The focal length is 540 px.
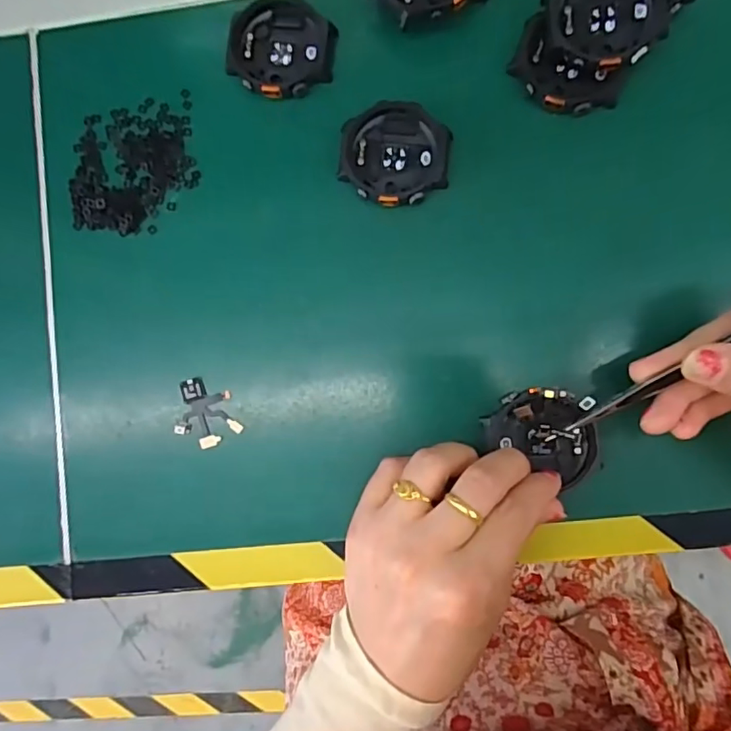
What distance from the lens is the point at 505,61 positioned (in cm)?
27.0

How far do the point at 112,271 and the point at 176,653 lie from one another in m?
1.029

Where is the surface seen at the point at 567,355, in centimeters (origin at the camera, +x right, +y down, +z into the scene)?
(11.2, -0.6, 29.9)

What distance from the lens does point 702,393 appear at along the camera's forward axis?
0.226 meters

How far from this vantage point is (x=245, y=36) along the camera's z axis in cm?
28.0

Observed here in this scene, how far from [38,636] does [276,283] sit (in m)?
1.182

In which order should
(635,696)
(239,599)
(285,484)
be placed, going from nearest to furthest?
(285,484), (635,696), (239,599)

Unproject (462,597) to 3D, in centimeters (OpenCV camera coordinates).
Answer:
(3.6, 8.6, 19.9)

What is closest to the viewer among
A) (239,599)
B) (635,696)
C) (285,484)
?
(285,484)

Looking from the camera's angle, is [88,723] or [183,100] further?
[88,723]

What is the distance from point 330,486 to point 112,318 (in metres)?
0.144

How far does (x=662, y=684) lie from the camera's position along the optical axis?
0.328 metres

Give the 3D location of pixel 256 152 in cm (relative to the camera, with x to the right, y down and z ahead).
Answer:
(-5.6, -11.0, 28.0)

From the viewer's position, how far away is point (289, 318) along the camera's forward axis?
0.275 metres

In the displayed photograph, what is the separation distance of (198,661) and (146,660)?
0.110 m

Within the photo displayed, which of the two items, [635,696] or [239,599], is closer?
[635,696]

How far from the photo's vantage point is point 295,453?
10.59 inches

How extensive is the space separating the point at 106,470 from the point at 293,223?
0.159 metres

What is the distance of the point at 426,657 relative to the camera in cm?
21.2

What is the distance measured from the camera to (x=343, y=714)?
0.236m

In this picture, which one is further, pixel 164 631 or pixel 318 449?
pixel 164 631

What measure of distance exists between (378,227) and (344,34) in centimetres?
10.3

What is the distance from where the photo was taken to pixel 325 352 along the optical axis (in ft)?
0.891
